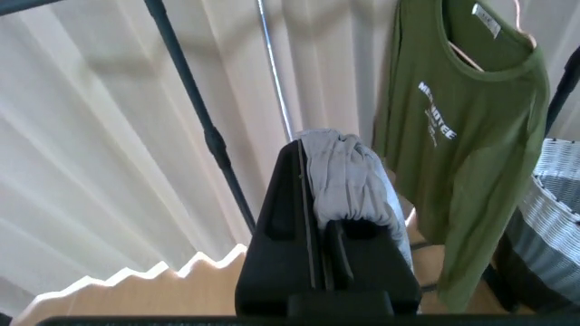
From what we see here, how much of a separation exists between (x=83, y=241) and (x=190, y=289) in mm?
453

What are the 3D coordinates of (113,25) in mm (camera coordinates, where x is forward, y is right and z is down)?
(633, -368, -297)

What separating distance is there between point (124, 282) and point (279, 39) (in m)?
1.245

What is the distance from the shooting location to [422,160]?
2.459 feet

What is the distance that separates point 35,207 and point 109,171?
0.289m

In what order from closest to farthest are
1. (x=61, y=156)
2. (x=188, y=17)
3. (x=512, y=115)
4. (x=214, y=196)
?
1. (x=512, y=115)
2. (x=188, y=17)
3. (x=61, y=156)
4. (x=214, y=196)

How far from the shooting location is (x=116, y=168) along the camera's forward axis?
0.908 m

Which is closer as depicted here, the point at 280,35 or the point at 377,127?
the point at 280,35

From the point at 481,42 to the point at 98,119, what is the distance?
88.1 cm

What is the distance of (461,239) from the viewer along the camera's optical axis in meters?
0.640

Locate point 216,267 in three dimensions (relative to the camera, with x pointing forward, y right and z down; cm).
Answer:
(130.4, -30.4, 45.7)

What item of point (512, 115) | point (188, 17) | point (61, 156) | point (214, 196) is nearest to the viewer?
point (512, 115)

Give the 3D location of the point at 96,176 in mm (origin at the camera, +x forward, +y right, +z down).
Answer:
(907, -578, 38)

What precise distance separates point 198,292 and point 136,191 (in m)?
0.530

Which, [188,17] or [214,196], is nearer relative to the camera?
[188,17]

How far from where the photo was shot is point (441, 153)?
635 mm

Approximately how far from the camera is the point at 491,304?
1003 millimetres

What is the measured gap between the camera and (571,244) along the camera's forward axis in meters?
0.764

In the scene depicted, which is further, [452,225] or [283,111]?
[283,111]

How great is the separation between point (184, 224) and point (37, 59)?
70.3cm

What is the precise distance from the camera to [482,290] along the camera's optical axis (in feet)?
3.443

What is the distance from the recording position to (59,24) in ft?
2.004

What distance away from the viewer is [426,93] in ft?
2.113
